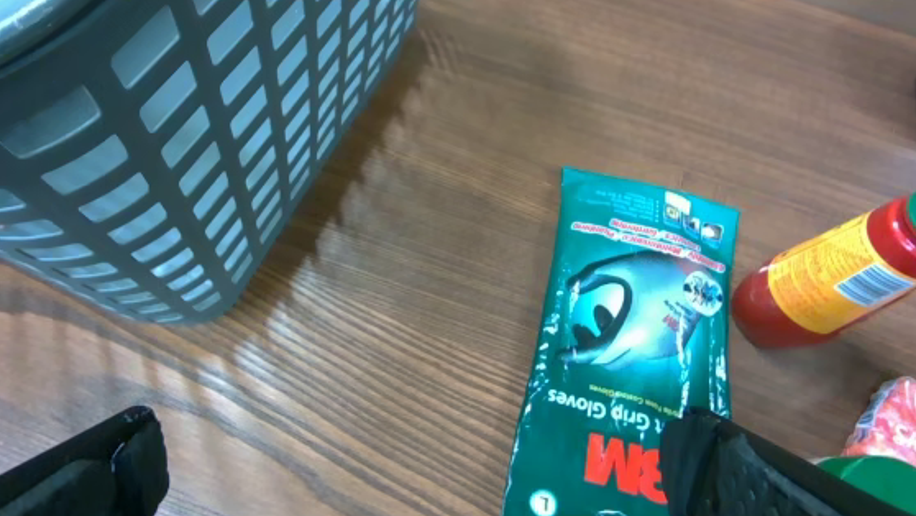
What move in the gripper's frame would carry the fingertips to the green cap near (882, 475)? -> Right: 23.4 cm, down: 14.9 cm, forward: 11.8 cm.
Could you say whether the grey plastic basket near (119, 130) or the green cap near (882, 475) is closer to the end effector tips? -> The grey plastic basket.
